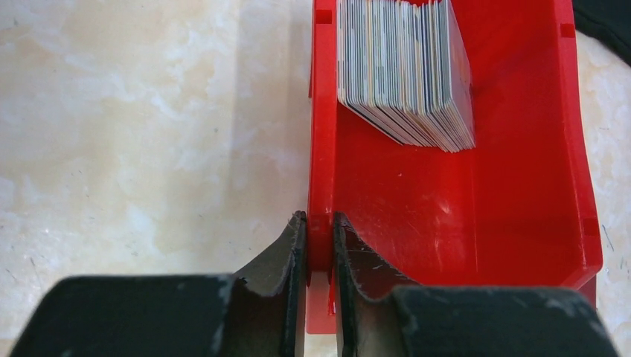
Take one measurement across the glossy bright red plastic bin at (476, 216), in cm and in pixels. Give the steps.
True size ~ 12.2 cm
Edges: (311, 166), (587, 166)
Apparent size = 587 - 311 = 276 px
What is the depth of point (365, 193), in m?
0.207
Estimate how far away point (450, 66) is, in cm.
14.5
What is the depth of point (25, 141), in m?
0.162
